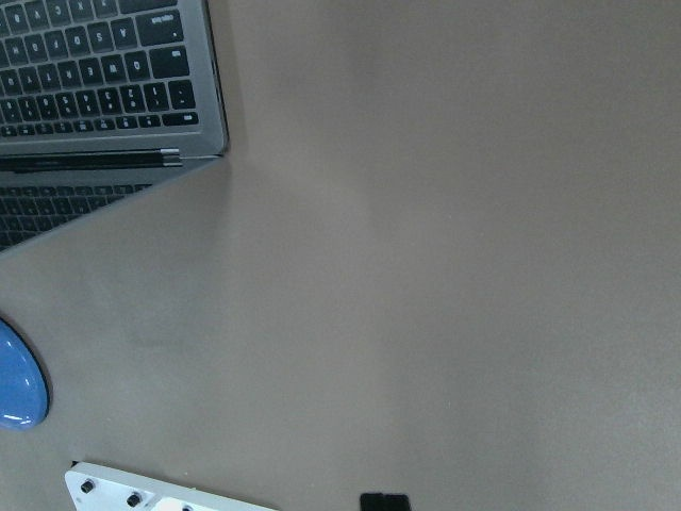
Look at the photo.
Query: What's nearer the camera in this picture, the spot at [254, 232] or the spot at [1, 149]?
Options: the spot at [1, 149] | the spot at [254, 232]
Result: the spot at [254, 232]
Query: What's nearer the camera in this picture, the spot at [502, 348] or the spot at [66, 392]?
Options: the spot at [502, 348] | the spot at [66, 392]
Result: the spot at [502, 348]
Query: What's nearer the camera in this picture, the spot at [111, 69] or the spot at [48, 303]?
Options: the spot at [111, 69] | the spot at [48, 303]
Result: the spot at [111, 69]
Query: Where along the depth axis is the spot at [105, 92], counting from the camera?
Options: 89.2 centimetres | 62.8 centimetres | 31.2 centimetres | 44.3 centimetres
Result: 31.2 centimetres
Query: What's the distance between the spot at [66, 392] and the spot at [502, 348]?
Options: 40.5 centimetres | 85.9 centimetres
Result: 40.5 centimetres
